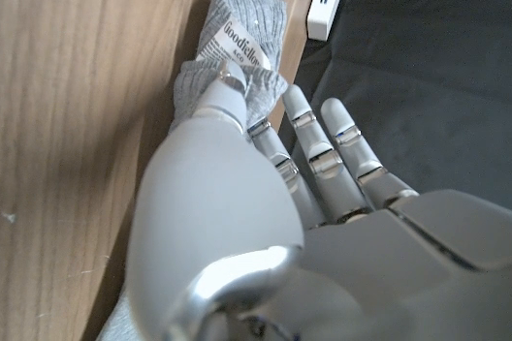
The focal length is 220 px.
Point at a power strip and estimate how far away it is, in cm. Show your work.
Pixel: (323, 10)
Edge pixels: (310, 10), (334, 18)
Apparent size = √((334 − 310)² + (18 − 10)²) = 25 px
True size ≈ 5.3 cm
Depth = focal length × true size ÷ apparent size = 220 × 5.3 ÷ 25 = 46.6 cm
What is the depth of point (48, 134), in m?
0.10
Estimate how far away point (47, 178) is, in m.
0.11
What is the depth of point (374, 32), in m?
0.47
